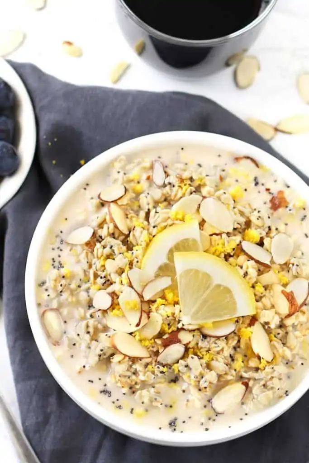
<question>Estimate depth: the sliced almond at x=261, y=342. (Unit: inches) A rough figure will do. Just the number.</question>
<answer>18</answer>
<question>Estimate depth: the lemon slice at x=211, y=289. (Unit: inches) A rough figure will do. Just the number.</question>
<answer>18</answer>
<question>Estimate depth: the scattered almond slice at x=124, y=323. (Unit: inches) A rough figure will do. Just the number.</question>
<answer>18</answer>
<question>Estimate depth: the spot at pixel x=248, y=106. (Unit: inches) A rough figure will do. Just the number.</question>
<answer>21</answer>
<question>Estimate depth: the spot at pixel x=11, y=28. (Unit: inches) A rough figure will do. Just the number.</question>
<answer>22</answer>
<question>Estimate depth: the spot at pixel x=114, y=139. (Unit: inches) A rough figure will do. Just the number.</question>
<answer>20</answer>
